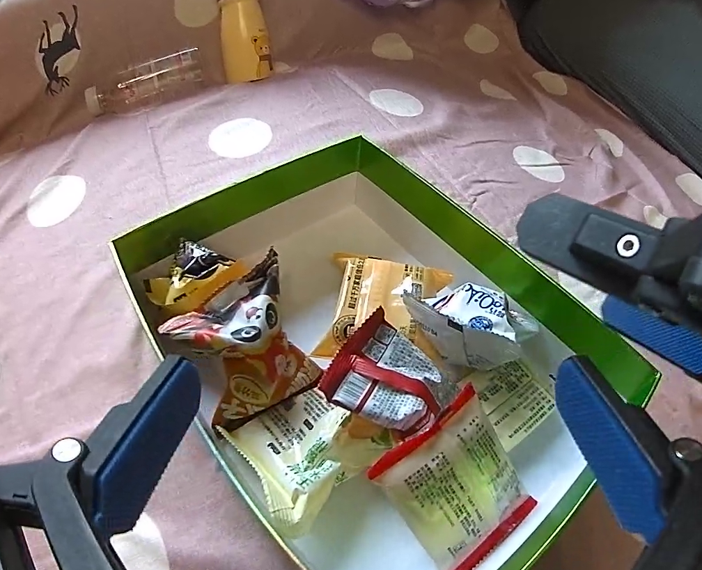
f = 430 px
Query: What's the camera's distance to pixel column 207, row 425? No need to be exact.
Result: Approx. 24 cm
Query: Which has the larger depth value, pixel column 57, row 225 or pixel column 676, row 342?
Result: Pixel column 57, row 225
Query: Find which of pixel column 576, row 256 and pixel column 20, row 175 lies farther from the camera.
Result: Pixel column 20, row 175
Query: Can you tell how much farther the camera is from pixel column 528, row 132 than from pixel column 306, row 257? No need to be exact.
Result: Approx. 17 cm
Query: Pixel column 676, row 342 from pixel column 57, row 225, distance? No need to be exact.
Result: Approx. 44 cm
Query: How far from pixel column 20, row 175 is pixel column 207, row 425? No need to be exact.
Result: Approx. 36 cm
